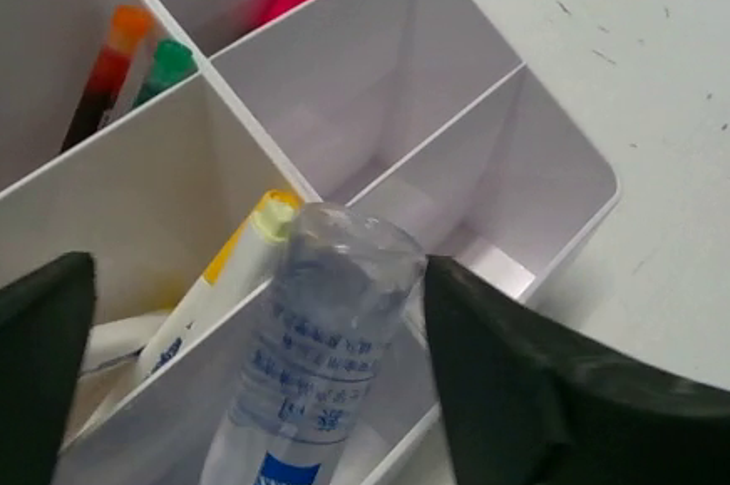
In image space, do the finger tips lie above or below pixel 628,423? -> Above
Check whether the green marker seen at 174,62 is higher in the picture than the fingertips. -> Yes
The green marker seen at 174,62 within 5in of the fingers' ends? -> Yes
